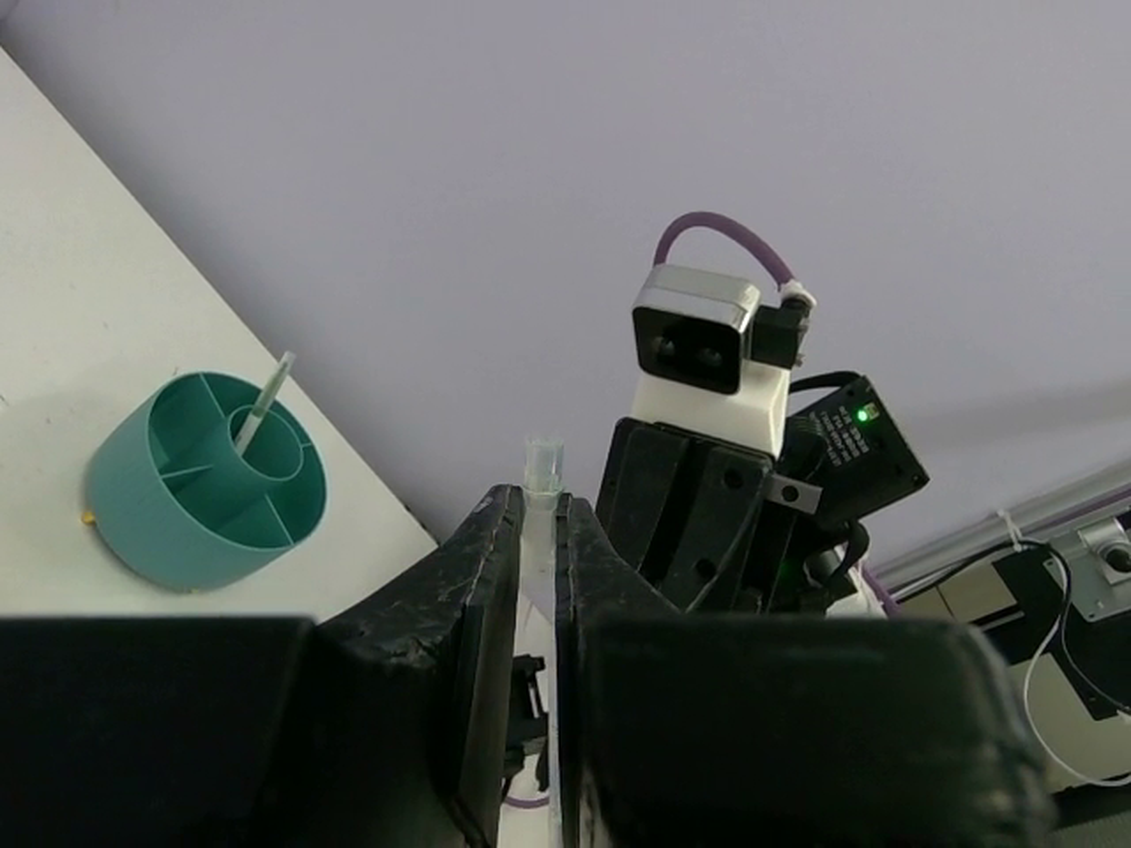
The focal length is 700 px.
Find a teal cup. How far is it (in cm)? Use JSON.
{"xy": [204, 486], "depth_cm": 48.8}
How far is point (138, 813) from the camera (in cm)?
2.9
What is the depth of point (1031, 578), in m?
0.753
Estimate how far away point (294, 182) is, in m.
0.704
